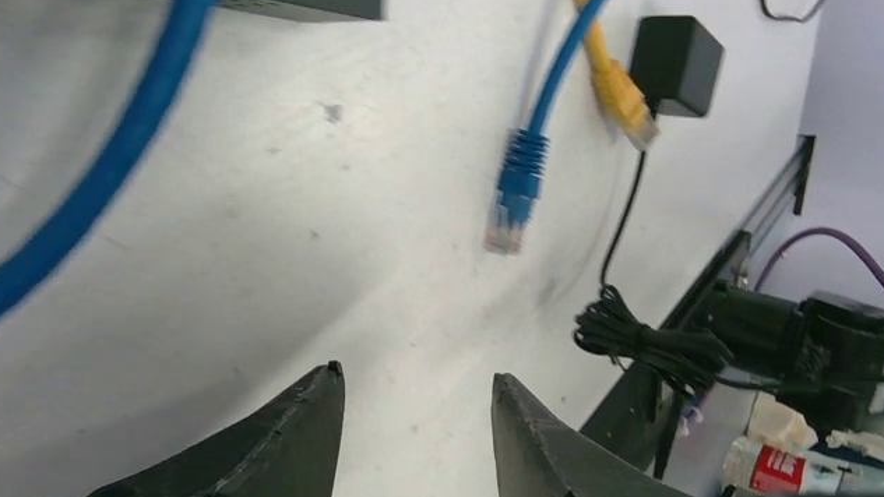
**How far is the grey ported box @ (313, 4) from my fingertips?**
about 8.5 cm

